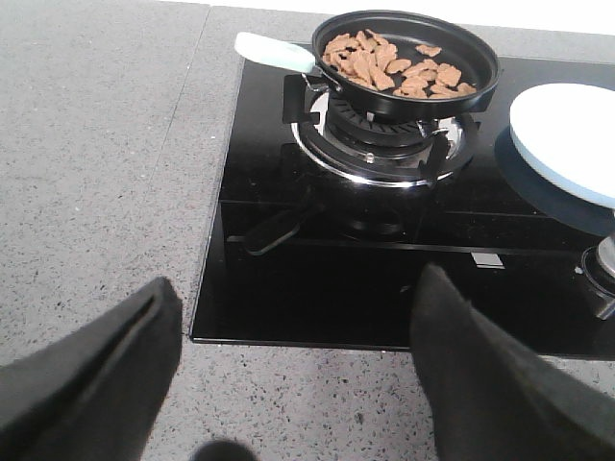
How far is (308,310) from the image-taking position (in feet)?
1.06

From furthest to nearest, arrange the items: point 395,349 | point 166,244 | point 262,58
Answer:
point 166,244
point 262,58
point 395,349

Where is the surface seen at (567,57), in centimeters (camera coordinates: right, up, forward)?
(34.1, 20.0, 62.6)

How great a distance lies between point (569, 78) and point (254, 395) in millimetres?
530

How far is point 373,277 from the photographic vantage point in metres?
0.35

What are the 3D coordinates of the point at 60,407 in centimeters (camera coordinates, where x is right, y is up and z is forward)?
(-3.4, -2.7, 6.6)

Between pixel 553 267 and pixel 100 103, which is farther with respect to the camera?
pixel 100 103

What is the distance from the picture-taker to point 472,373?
0.09m

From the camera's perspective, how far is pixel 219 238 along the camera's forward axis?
14.33 inches

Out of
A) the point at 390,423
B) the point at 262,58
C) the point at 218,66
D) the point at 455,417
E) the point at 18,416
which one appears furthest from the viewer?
the point at 218,66

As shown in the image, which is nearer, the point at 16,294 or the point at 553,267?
the point at 16,294

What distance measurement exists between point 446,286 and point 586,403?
0.124 feet

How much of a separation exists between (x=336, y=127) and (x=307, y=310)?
186 mm

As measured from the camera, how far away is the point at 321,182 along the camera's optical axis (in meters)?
0.41

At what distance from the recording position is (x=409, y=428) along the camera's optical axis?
0.28 m

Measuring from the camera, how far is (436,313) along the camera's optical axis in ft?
0.34

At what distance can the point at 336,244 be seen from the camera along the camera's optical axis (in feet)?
1.20

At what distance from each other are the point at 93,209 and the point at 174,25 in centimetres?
32.8

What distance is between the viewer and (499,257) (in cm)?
36.8

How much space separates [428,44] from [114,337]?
45.3 cm

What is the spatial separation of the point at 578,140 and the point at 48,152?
50.7 cm

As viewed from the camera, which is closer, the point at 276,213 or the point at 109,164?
the point at 276,213

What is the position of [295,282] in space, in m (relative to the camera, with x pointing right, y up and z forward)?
(-0.009, -0.053, 0.339)
